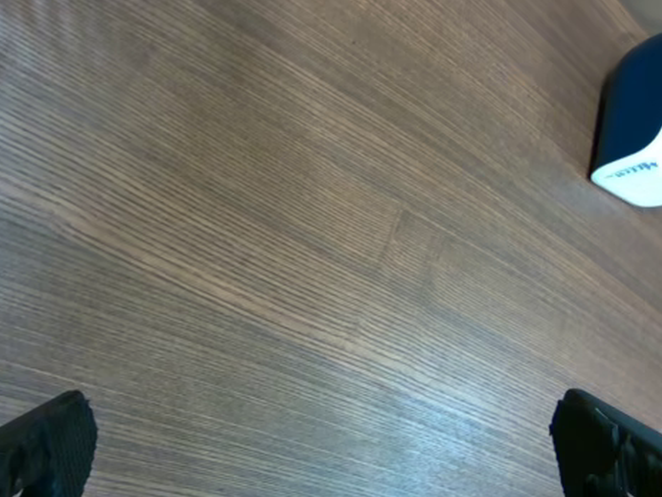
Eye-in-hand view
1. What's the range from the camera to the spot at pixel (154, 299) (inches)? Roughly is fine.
9
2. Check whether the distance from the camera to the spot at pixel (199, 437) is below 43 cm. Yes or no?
Yes
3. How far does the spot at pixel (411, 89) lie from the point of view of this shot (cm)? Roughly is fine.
30
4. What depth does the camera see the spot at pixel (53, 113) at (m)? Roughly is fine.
0.20
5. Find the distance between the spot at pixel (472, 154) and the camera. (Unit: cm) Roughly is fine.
32
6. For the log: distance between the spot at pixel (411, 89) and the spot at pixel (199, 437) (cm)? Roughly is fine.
24
